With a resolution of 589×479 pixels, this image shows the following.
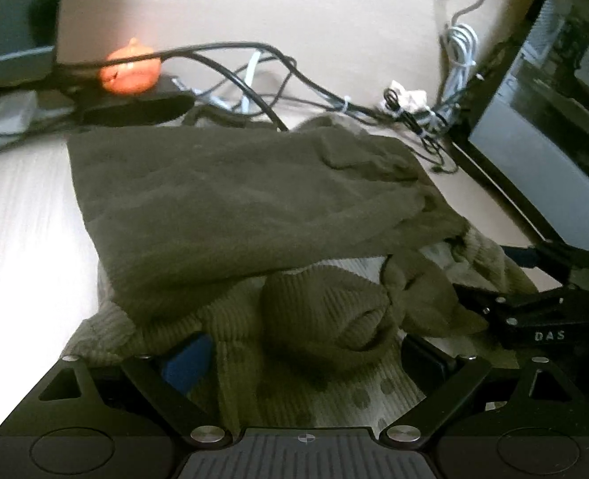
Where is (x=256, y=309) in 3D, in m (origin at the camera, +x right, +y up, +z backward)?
(-0.018, -0.033, -0.154)

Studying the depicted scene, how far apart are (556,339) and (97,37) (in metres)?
0.434

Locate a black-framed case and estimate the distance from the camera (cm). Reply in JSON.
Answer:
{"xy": [571, 110], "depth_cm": 30.2}

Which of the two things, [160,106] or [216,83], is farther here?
[216,83]

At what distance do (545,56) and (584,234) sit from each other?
251 mm

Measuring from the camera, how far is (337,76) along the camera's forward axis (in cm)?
37.4

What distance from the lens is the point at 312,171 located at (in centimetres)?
22.7

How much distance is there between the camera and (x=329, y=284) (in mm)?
165

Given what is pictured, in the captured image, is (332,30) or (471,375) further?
(332,30)

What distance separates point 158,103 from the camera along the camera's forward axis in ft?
0.837

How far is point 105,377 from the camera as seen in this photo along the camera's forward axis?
7.8 centimetres

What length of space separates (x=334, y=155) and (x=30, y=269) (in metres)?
0.219

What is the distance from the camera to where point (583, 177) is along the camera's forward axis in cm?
28.7

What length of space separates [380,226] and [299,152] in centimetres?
7.7

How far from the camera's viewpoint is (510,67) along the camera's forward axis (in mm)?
342

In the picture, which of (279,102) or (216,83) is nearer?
(216,83)

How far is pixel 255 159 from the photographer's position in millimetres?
213

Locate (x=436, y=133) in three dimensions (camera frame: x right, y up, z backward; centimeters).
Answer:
(21.4, 16.3, -45.6)
